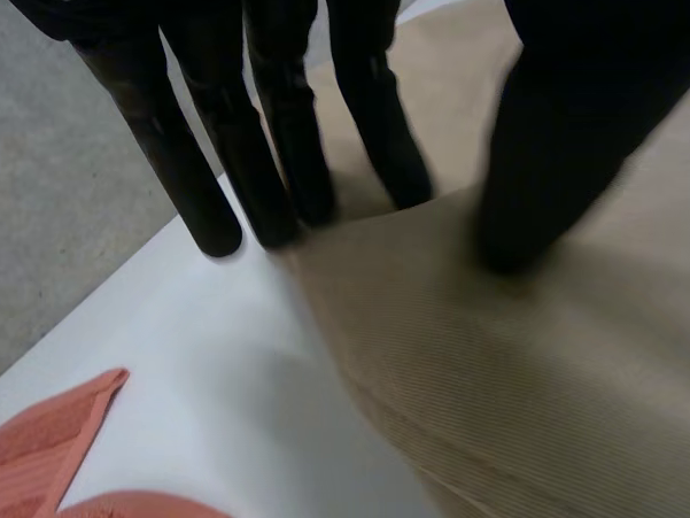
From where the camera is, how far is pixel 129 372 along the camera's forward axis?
262 millimetres

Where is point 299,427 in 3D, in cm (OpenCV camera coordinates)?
(-1.6, 6.0, 15.7)

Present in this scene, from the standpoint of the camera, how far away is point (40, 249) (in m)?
0.45

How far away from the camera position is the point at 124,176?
1.628ft

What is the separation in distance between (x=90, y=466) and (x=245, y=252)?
6.00 inches

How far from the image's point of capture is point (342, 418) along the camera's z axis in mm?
150

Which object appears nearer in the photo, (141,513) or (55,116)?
(141,513)

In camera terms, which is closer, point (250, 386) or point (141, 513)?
point (141, 513)

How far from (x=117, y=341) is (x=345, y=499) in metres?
0.25

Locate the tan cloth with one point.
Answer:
(532,379)

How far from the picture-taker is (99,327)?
14.44 inches

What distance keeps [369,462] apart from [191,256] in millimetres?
282

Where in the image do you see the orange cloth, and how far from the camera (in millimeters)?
(49, 471), 226 millimeters

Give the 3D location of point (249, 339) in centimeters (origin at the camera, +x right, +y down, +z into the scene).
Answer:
(-4.6, 3.9, 21.9)

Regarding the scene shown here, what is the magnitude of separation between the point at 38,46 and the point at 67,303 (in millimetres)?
255

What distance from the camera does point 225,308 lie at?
260 millimetres

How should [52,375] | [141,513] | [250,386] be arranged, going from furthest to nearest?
[52,375]
[250,386]
[141,513]

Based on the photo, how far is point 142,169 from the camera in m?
0.51

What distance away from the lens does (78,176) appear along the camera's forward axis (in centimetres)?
46.9
